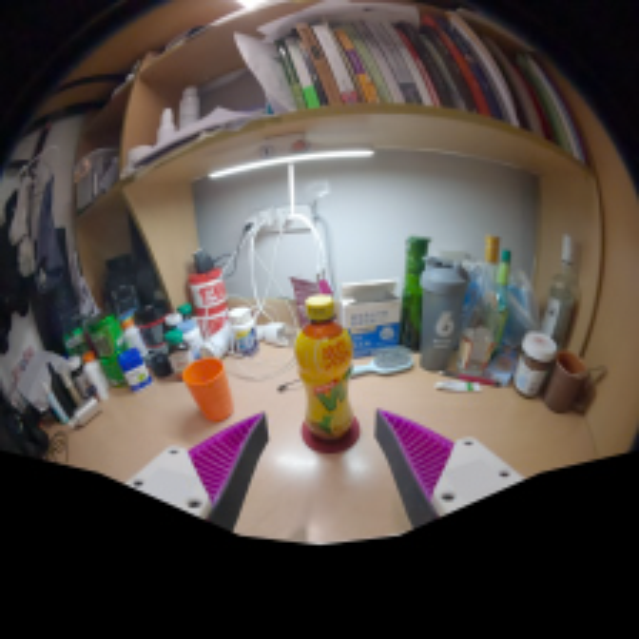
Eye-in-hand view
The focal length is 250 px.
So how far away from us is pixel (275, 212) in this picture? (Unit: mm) about 677 mm
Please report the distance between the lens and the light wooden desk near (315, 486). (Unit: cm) about 27.3 cm
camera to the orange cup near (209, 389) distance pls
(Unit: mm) about 347 mm
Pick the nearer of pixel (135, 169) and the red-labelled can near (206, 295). pixel (135, 169)
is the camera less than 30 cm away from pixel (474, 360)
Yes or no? no
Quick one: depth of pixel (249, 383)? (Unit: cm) about 48.3 cm
